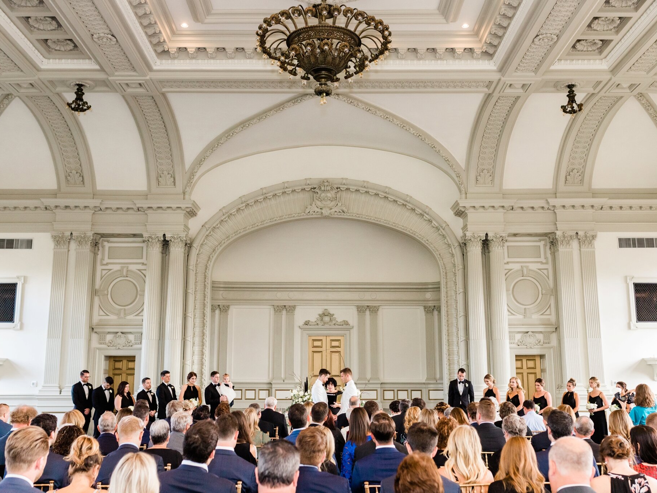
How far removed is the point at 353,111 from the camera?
1486 cm

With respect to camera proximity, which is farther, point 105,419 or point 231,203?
point 231,203

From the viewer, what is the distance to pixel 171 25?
37.9ft

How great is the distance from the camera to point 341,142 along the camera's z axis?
55.2 ft

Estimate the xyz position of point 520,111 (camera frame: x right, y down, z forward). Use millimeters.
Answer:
(4293, -3014, 14188)

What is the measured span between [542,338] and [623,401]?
3.87 meters

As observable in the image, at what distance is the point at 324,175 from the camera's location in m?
17.2

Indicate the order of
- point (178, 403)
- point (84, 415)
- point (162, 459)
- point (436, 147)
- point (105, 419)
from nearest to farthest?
1. point (162, 459)
2. point (105, 419)
3. point (178, 403)
4. point (84, 415)
5. point (436, 147)

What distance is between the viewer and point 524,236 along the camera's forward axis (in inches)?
625

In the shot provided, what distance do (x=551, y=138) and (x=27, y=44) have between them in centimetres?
1130

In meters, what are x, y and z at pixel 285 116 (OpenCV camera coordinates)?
(-1.03, -3.09, 15.08)

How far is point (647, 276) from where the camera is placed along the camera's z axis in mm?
15466

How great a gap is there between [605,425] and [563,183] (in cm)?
660

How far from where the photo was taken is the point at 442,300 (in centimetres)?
1670

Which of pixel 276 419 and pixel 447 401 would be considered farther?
pixel 447 401

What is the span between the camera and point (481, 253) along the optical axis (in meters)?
15.5

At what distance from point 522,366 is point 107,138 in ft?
37.5

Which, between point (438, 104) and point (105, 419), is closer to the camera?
point (105, 419)

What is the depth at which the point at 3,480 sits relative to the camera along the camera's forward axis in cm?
352

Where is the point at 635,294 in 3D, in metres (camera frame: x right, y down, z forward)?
(7.44, 1.16, 15.37)

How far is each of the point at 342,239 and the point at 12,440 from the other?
50.7 feet

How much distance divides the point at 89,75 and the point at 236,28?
306cm

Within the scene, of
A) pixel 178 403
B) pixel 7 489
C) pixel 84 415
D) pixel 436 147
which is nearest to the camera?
pixel 7 489
